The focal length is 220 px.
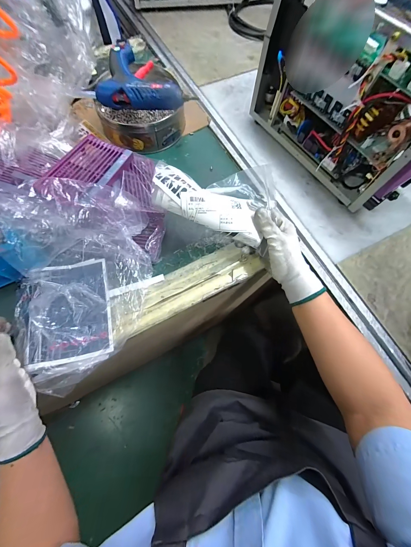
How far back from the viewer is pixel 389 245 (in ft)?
1.41

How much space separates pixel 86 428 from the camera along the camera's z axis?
3.147ft

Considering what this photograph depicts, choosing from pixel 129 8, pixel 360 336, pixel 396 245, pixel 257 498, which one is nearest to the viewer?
pixel 257 498

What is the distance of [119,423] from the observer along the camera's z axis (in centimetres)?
96.7

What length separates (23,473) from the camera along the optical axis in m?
0.28

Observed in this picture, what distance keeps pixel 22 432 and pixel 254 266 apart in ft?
1.33

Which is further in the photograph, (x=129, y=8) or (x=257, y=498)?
(x=129, y=8)

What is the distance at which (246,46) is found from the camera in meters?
0.66

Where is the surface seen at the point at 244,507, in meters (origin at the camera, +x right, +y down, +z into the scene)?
(0.041, 0.246, 0.227)

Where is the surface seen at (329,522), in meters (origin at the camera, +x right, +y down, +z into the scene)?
(0.112, 0.227, 0.196)

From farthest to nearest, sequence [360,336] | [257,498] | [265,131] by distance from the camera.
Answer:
[265,131] > [360,336] > [257,498]

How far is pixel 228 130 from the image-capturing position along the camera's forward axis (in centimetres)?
52.9

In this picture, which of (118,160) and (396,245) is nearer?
(118,160)

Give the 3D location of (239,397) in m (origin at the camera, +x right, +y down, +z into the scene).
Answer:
(0.075, 0.272, 0.473)

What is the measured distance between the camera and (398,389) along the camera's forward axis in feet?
0.87

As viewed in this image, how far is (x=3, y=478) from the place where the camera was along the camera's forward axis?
10.39 inches

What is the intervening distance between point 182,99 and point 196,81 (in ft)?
0.85

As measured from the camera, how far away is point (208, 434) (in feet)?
1.45

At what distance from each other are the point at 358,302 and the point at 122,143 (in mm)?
572

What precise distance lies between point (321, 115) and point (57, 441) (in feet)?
4.75

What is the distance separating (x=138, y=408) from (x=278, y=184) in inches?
41.90

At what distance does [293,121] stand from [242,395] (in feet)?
2.01

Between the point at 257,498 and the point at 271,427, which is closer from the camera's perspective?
the point at 257,498
